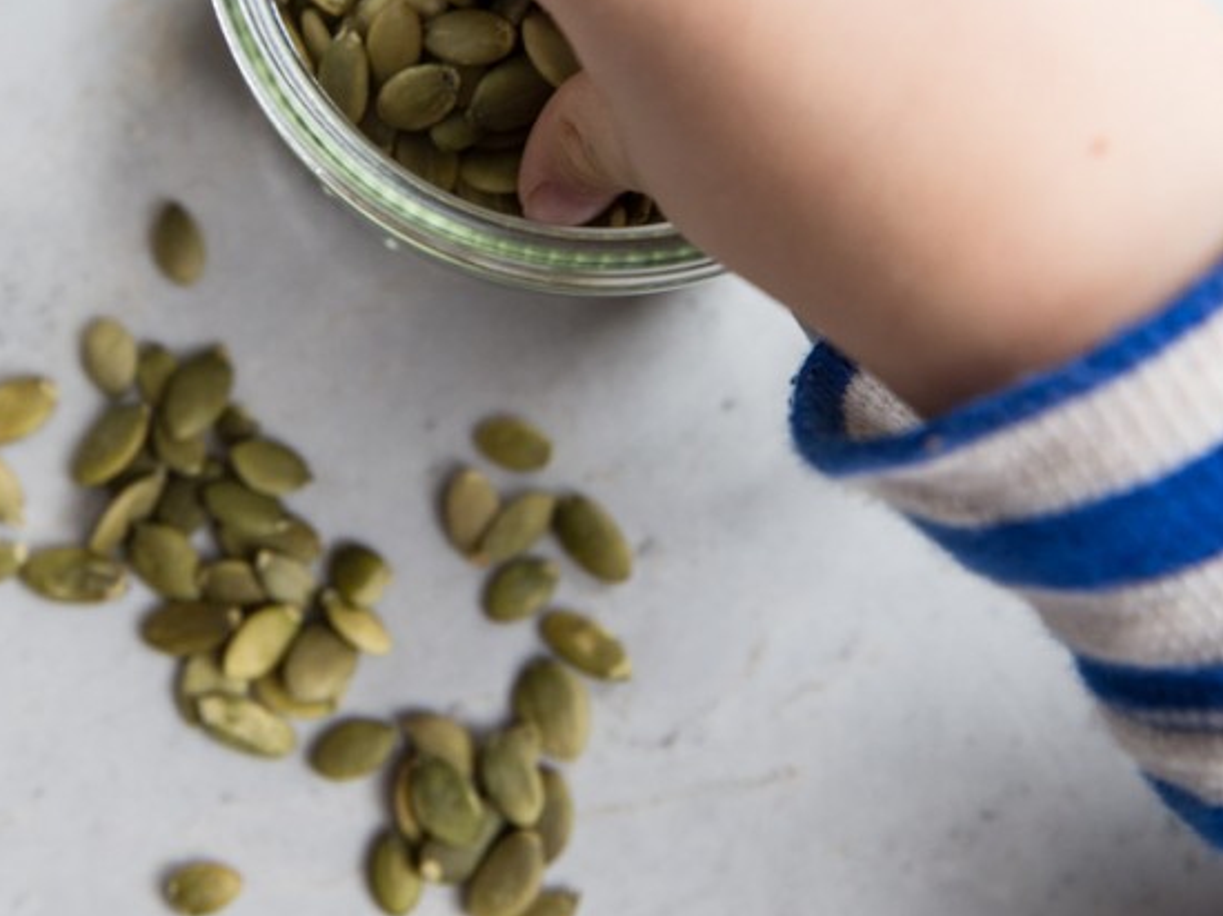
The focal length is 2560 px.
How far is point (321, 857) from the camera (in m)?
0.348
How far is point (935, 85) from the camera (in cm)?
25.4
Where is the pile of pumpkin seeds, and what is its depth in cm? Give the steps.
Pixel: (307, 612)
Endpoints: (1, 381), (568, 817)
Apparent size = √((568 - 1)² + (817 - 381)²) = 715 px
Real size ≈ 9.7 cm
Depth = focal length · real size / apparent size = 2560 · 9.7 / 715 = 34.7 cm
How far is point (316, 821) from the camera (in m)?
0.348
